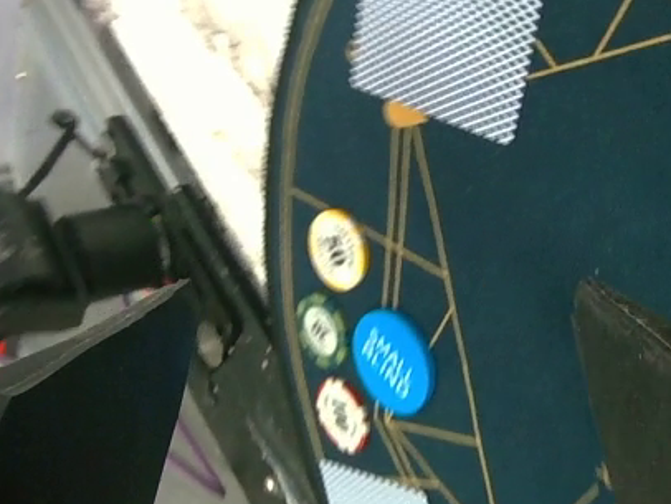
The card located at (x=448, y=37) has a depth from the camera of 24.2 centimetres.
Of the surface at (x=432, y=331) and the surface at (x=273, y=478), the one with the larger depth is the surface at (x=273, y=478).
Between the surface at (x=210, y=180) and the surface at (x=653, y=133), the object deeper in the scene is the surface at (x=210, y=180).
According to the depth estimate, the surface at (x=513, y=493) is 27.4 centimetres from the camera.
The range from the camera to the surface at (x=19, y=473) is 8.9 centimetres.
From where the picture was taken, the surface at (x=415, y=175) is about 27.4 centimetres away.
